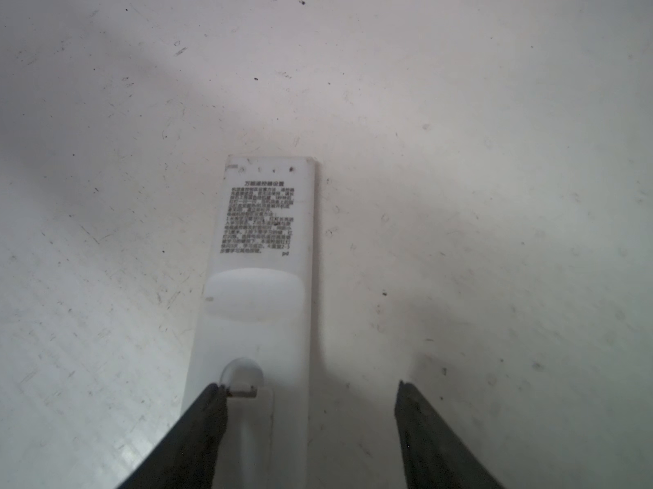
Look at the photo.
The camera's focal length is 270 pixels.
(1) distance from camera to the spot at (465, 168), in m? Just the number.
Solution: 0.166
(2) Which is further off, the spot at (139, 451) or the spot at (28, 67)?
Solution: spot at (28, 67)
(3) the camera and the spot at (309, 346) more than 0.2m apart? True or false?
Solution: false
